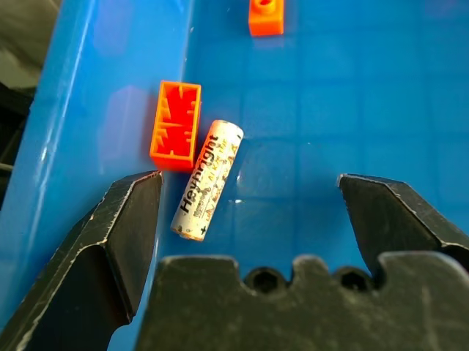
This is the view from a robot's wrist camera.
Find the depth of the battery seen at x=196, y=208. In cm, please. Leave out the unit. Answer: 10.9
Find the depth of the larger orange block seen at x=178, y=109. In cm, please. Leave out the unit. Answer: 11.3
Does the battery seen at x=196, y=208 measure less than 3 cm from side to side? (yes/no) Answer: Yes.
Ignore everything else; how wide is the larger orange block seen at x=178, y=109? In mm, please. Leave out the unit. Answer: 15
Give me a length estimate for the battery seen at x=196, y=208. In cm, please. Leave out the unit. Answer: 4.7
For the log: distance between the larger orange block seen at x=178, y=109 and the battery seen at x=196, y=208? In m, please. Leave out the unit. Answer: 0.039
